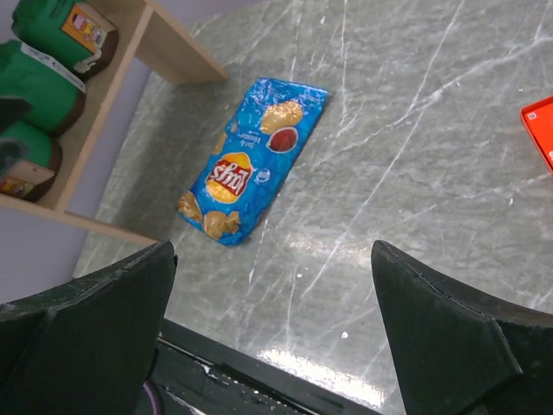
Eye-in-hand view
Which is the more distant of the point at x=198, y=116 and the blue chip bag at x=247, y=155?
the point at x=198, y=116
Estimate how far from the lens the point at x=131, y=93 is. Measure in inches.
about 35.5 inches
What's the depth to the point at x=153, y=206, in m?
about 0.742 metres
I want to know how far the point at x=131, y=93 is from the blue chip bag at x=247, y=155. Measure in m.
about 0.486 metres
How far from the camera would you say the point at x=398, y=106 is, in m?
about 0.517 metres
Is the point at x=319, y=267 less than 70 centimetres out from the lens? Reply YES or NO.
YES
